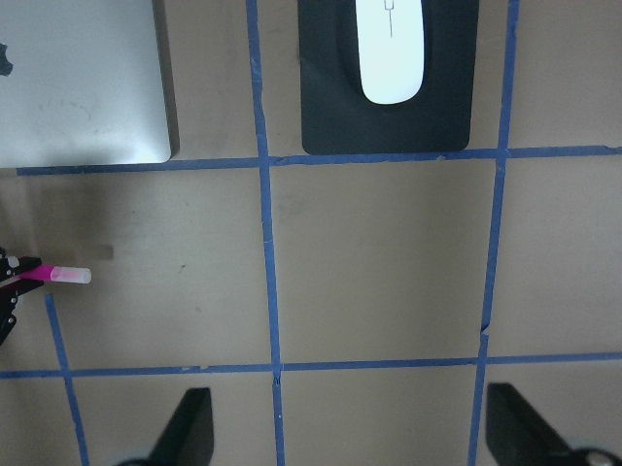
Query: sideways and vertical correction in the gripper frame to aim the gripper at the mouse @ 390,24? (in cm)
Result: It's 5.5 centimeters right and 21.3 centimeters up.
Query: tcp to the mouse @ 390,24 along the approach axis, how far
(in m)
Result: 0.259 meters ahead.
